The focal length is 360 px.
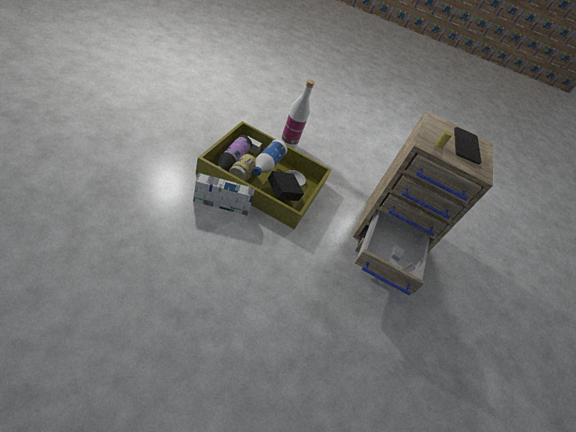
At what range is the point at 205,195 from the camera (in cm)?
116.8

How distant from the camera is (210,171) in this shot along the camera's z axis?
48.97 inches

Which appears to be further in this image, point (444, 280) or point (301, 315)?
point (444, 280)

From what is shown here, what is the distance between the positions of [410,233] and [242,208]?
576mm

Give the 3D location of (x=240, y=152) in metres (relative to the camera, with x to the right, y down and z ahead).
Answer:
(-0.173, -0.233, 1.333)

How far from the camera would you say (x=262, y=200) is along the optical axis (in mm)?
1221

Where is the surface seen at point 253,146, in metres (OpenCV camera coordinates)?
(-0.135, -0.271, 1.418)

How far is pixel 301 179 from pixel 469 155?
1.952 feet

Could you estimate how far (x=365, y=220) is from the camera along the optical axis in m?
1.23

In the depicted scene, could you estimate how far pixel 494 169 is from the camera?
192.9 cm

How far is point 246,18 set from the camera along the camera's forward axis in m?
2.29

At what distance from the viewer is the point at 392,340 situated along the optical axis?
3.493ft

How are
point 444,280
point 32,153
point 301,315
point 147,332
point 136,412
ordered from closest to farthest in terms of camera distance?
point 136,412 → point 147,332 → point 301,315 → point 32,153 → point 444,280

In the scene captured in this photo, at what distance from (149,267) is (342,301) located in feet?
1.86

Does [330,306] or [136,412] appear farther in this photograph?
[330,306]

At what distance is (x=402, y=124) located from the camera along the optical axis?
1960 millimetres

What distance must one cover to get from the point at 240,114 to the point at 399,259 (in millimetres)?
923
